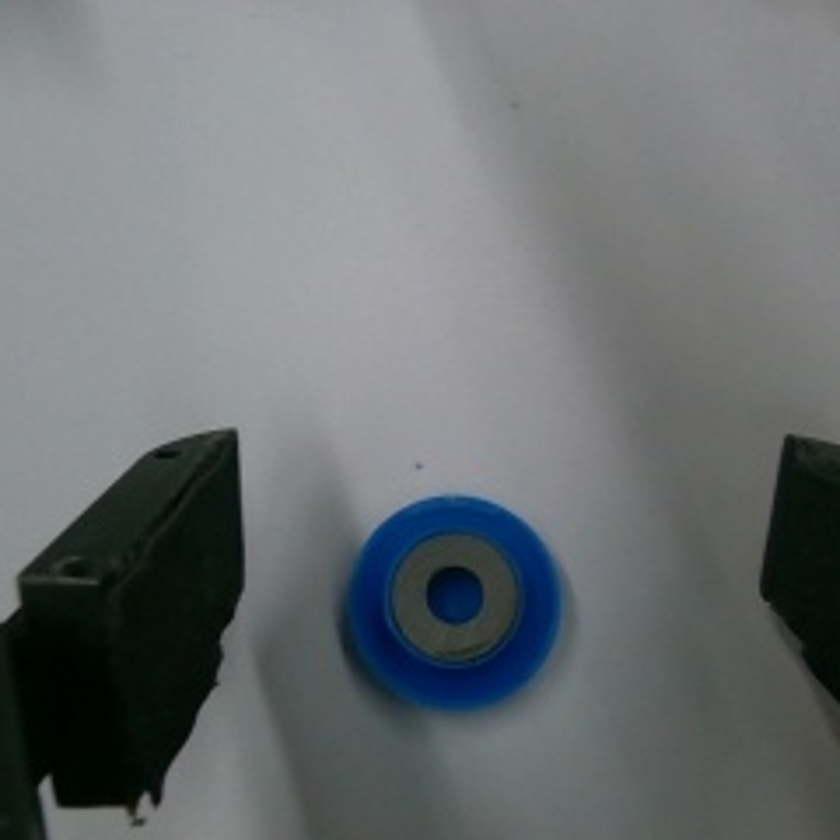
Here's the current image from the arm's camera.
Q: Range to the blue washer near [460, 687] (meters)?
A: 0.101 meters
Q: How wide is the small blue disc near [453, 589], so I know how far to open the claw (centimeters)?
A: 2.9 centimeters
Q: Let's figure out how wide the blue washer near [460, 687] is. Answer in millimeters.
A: 29 millimeters
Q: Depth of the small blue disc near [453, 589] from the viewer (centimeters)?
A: 10.6 centimeters
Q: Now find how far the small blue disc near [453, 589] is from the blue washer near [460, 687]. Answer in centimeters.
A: 1.3 centimeters
